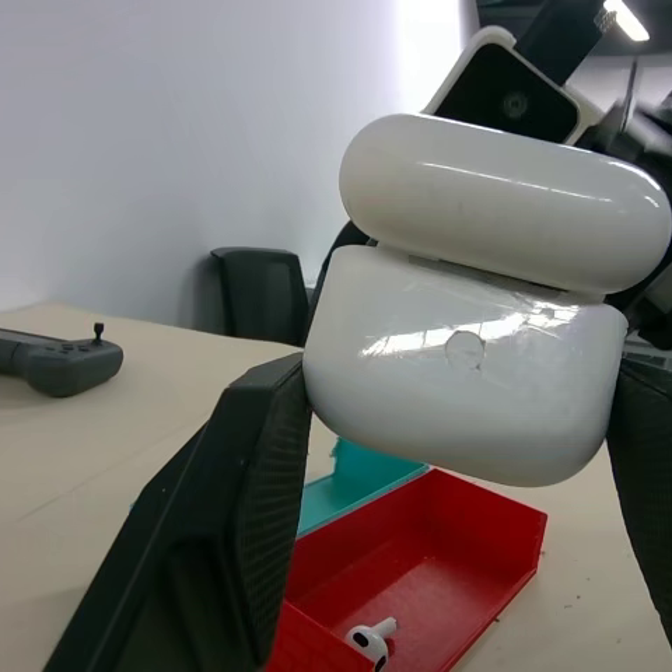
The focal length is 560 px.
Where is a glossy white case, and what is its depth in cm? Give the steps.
Location: (471, 371)
Edges: (311, 331), (609, 407)
Apparent size = √((609 - 311)² + (407 - 331)²) = 308 px
Real size ≈ 4.9 cm
Depth = focal length · real size / apparent size = 560 · 4.9 / 308 = 8.9 cm
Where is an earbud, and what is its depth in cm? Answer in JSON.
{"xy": [361, 637], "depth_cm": 21.9}
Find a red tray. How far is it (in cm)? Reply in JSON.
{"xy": [434, 556], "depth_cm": 33.4}
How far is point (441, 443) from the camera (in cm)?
8.7
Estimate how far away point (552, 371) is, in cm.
8.5
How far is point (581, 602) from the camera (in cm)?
32.3
